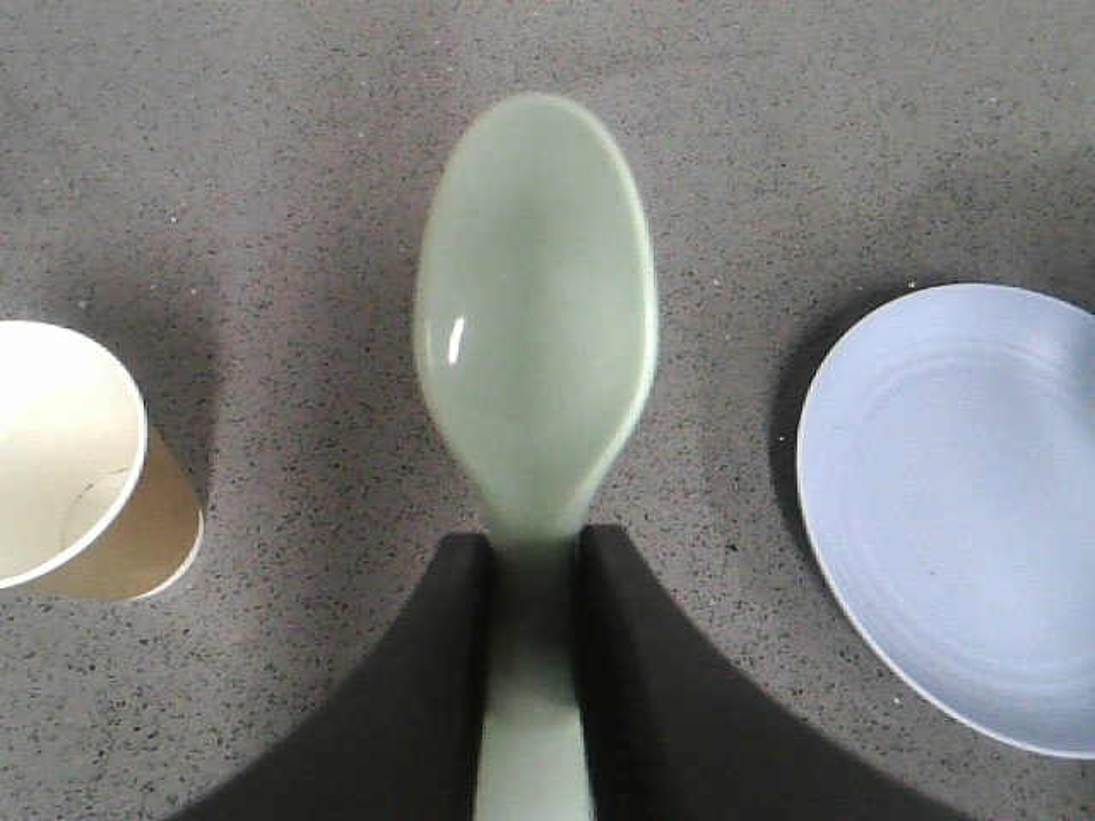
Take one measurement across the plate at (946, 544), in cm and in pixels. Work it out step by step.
Real size ~ 20.3 cm
Endpoints: (946, 286), (946, 710)
Size in pixels = 710 - 286 = 424 px
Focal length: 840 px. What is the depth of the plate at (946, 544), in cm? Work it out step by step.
Depth = focal length * real size / size in pixels = 840 * 20.3 / 424 = 40.2 cm
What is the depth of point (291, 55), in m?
0.498
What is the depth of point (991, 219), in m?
0.489
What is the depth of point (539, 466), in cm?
11.7
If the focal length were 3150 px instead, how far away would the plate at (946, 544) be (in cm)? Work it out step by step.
Depth = focal length * real size / size in pixels = 3150 * 20.3 / 424 = 150.8 cm
